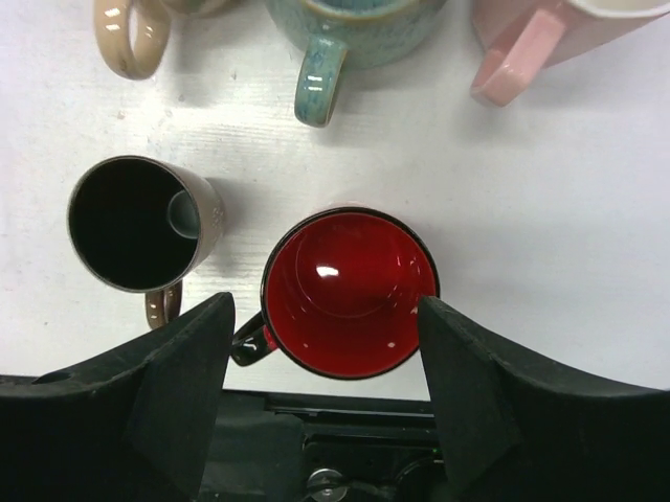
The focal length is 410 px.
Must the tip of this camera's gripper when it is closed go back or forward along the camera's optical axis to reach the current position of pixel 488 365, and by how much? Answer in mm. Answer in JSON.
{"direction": "back", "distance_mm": 65}

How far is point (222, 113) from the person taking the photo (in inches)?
10.53

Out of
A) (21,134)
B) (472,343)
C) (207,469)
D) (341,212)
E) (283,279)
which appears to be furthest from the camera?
(207,469)

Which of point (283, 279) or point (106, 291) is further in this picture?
point (106, 291)

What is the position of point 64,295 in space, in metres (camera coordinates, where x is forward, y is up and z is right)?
(0.290, -0.033, -0.193)

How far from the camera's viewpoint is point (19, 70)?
264mm

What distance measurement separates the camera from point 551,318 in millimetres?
289

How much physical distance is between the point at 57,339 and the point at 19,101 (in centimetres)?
16.5

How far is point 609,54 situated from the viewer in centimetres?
25.9

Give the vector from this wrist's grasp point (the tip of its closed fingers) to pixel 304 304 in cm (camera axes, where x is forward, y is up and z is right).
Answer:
(11.7, -1.7, -1.8)

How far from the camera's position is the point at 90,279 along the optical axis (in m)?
0.288

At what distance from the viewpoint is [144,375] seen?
3.06 inches

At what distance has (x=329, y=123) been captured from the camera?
0.878 ft

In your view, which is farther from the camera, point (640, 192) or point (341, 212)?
point (640, 192)

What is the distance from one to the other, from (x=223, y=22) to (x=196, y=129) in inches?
2.69

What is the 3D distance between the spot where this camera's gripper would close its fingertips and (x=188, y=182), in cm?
9.8

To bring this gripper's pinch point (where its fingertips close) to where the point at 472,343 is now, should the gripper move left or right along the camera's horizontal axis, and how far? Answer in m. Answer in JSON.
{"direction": "right", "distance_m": 0.034}

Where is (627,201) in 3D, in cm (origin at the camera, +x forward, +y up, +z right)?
(27.4, 3.2, 19.4)

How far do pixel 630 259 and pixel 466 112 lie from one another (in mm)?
152

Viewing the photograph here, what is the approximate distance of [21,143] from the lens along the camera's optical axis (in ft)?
0.893

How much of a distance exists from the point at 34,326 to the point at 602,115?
41.6 cm

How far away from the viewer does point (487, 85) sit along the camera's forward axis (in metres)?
0.180

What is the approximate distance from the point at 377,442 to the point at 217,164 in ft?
0.748

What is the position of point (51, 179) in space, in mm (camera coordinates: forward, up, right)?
(276, 47, -193)

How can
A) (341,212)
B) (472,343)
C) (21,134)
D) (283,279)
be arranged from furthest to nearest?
(21,134), (283,279), (341,212), (472,343)

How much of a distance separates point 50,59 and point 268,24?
143 millimetres
